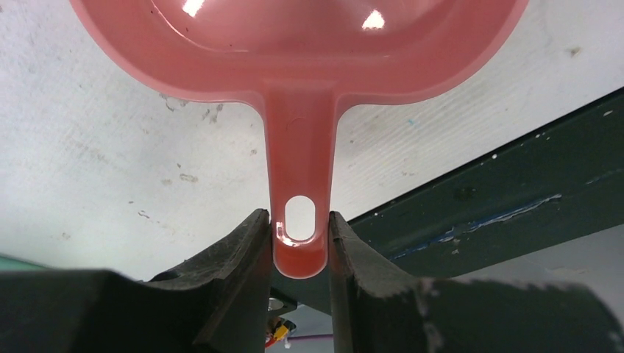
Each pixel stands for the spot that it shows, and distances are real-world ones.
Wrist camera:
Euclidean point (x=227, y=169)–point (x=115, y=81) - 8 cm
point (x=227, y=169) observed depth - 21 cm
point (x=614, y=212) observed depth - 23 cm
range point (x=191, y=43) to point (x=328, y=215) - 9 cm
